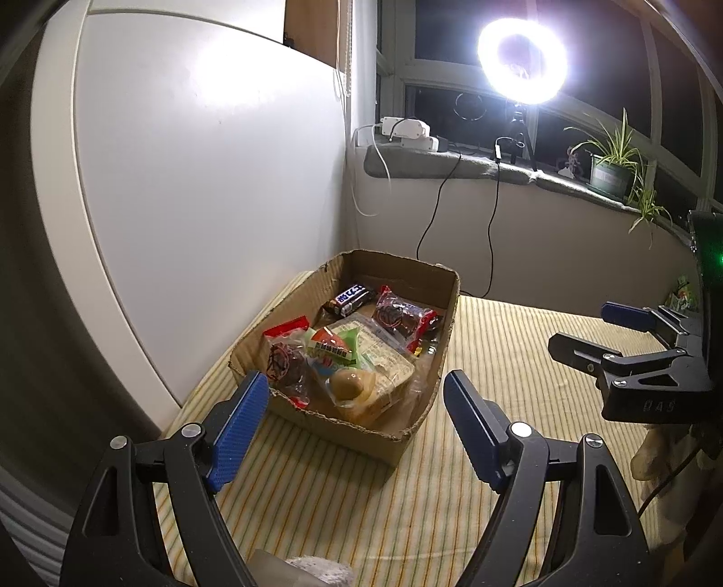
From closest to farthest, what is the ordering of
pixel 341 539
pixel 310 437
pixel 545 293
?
pixel 341 539 → pixel 310 437 → pixel 545 293

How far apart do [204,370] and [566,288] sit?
878mm

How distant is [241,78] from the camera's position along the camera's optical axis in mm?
229

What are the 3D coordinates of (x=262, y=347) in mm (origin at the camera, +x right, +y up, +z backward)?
(-94, -47, -266)

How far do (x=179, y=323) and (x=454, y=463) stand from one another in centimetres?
29.4

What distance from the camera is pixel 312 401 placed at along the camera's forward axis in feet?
0.748

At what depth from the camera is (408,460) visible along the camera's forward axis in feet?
0.675

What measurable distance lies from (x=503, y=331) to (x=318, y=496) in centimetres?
30.9

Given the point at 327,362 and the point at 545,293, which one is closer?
the point at 327,362

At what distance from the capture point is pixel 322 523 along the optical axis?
0.518 feet

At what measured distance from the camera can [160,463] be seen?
5.6 cm

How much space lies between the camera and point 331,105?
48.8cm

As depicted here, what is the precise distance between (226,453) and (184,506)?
26mm

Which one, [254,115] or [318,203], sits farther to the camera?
[318,203]

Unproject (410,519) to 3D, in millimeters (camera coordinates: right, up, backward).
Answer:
(42, -167, -161)

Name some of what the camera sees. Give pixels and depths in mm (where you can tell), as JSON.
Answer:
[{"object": "clear bread pack", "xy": [374, 361]}, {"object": "white cabinet panel", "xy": [203, 190], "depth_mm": 241}, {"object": "round bun", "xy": [348, 384], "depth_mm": 216}, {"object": "shallow cardboard box", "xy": [422, 384]}]

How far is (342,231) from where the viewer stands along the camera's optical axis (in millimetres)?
707

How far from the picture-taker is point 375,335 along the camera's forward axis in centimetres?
26.9
